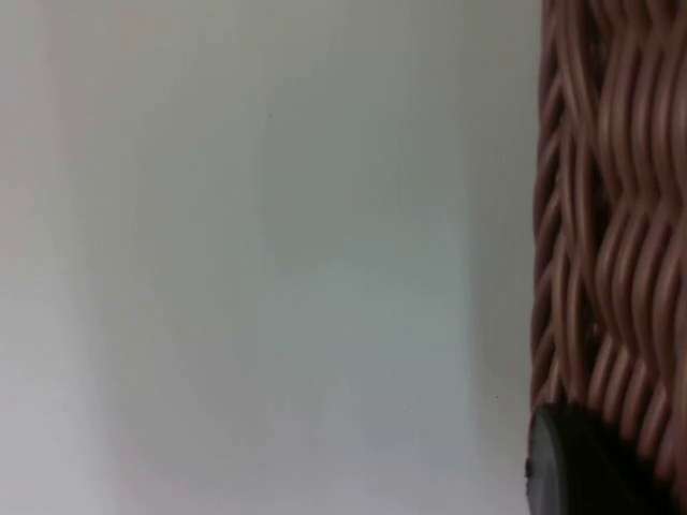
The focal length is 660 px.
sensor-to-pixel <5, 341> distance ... 205mm
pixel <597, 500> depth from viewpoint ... 110mm
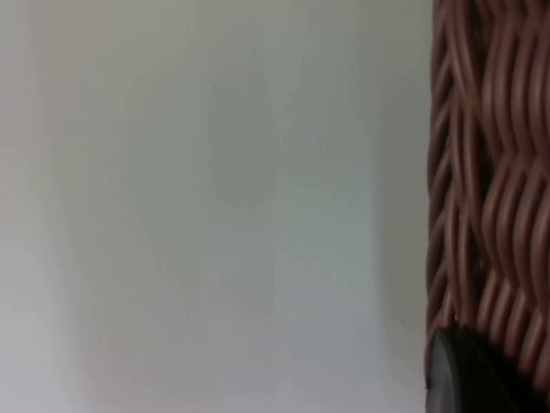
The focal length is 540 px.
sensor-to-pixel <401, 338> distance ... 273mm
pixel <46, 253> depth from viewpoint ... 210mm
